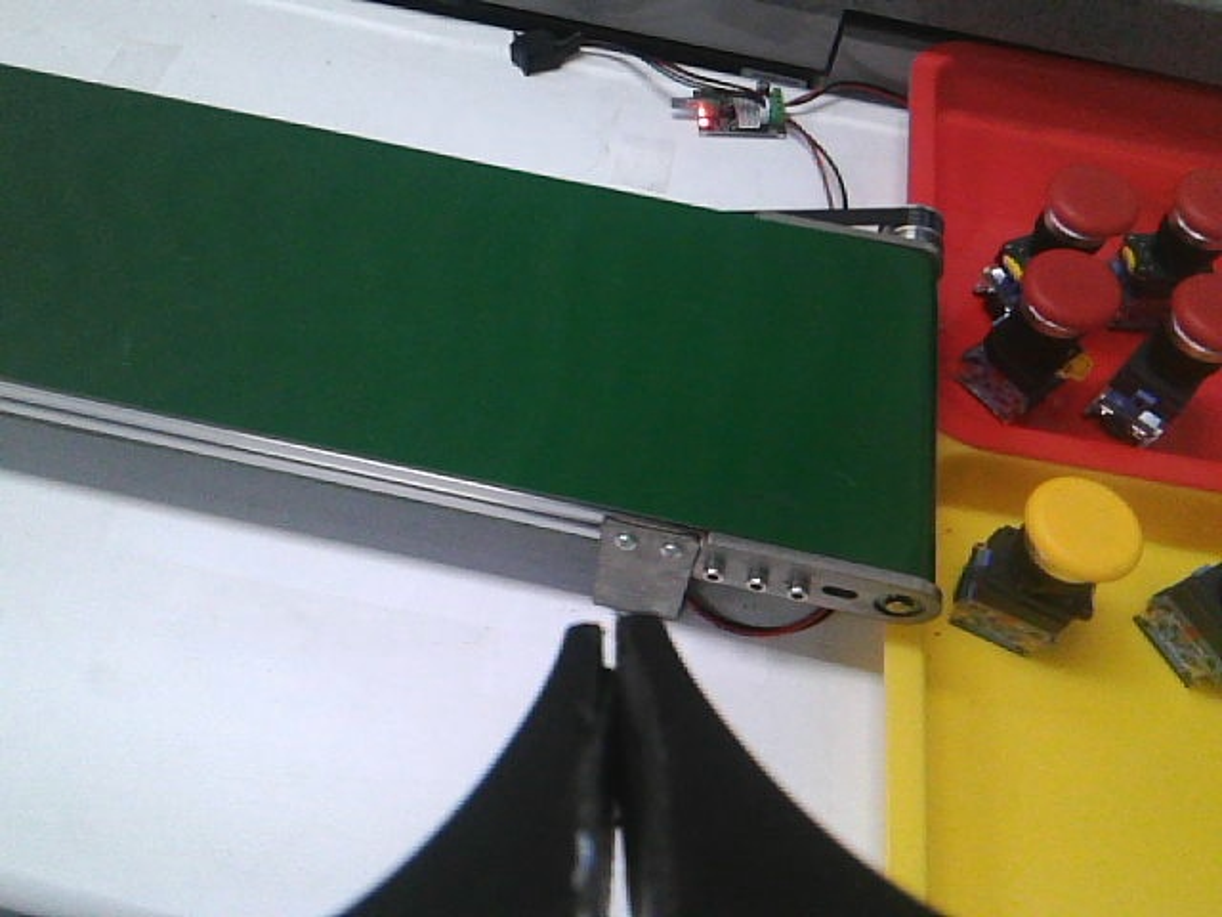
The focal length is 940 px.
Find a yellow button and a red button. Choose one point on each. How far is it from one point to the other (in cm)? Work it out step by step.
Yellow button: pixel (1083, 533), depth ≈ 30.9 cm
Red button: pixel (1093, 201), depth ≈ 39.2 cm
Gap in the image plane ≈ 13.7 cm
Depth gap = 39.2 − 30.9 = 8.3 cm
Distance = √(gap in the image plane² + depth gap²) = √(13.7² + 8.3²) = 16.0 cm
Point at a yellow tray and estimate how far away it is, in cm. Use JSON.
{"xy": [1054, 778], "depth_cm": 34.1}
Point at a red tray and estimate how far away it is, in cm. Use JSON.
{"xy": [1003, 115], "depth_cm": 52.2}
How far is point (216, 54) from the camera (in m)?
0.528
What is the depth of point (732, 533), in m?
0.309
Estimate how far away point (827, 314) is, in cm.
36.2
